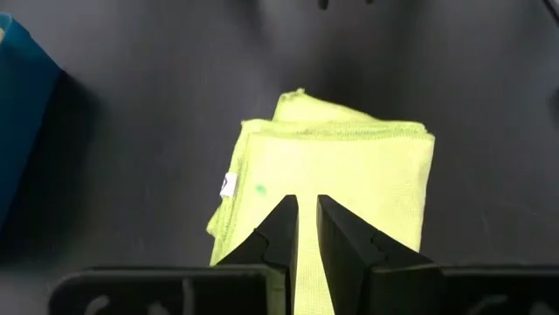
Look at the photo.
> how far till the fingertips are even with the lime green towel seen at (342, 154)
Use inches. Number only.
4.7
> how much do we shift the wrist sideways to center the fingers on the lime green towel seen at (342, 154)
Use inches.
1.5 right
